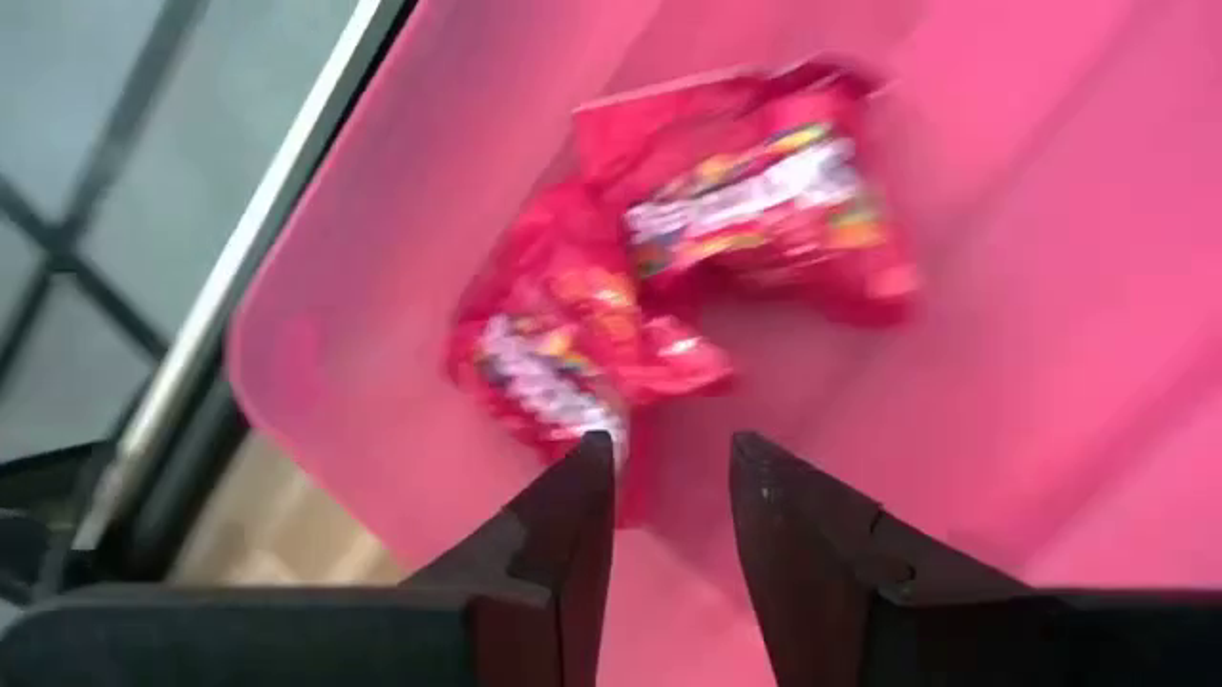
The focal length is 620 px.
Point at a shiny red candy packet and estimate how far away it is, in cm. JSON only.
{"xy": [722, 155], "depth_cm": 15.1}
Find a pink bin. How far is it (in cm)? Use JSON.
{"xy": [1016, 416], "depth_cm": 15.3}
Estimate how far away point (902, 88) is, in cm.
15.3
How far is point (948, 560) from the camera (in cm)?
6.3
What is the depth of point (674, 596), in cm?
17.9
